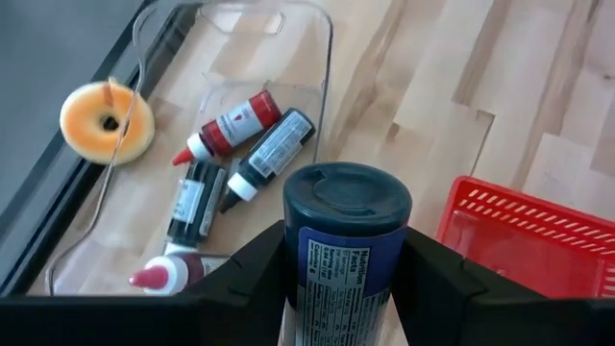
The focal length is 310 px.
Q: Tell me which of the point at (579, 198) and the point at (173, 68) is more distant from the lens.
A: point at (173, 68)
Q: Estimate the camera's range to the point at (80, 203). I need it in inches. A rough figure will do.
A: 13
Q: Which is further into the scene, the point at (358, 134) or the point at (40, 27)?
A: point at (40, 27)
Q: How far apart, point to point, are the point at (80, 203) and the point at (351, 106) in inches? A rough figure will do.
A: 12
